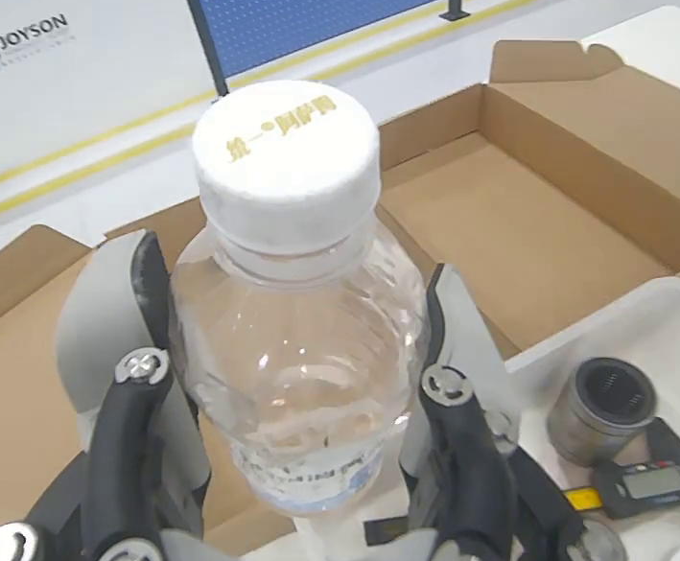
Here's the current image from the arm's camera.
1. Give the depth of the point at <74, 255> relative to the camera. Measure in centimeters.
About 44.2 centimetres from the camera.
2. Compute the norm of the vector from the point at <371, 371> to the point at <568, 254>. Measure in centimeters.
roughly 41.4 centimetres
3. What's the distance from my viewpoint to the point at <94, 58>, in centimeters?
Roughly 196.2 centimetres.
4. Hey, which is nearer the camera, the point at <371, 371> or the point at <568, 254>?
Should be the point at <371, 371>.
